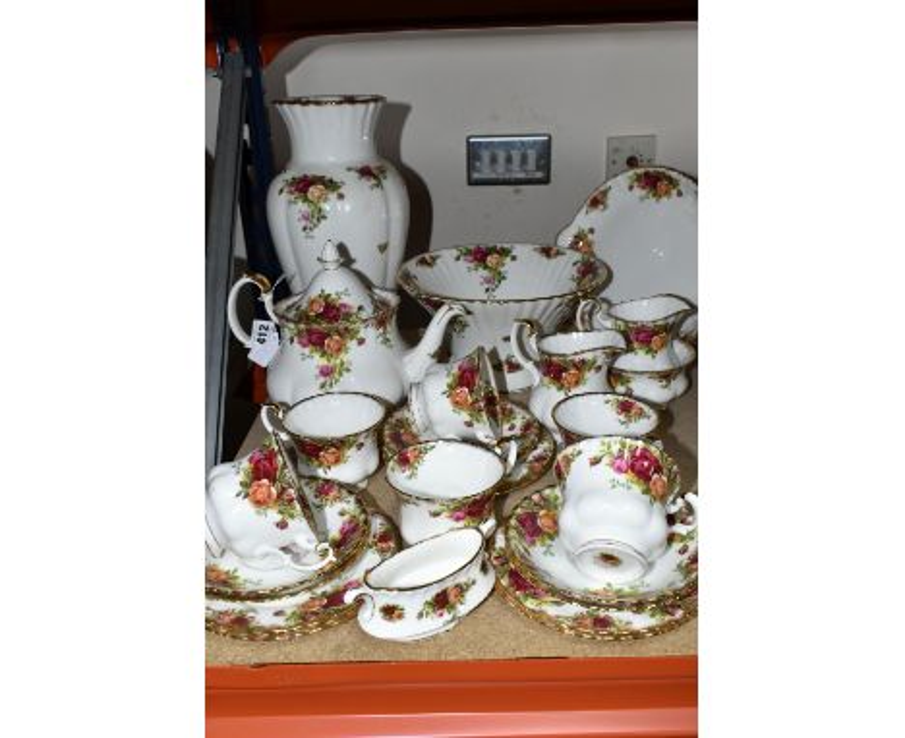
breadth of the white porcelain vase at pixel (337,192):
16 cm
measured depth of the porcelain bowl at pixel (503,294):
187 cm
depth to the white porcelain vase at pixel (337,192):
175 cm
the porcelain bowl at pixel (503,294) span across:
25 cm
range to the teapot:
166 cm
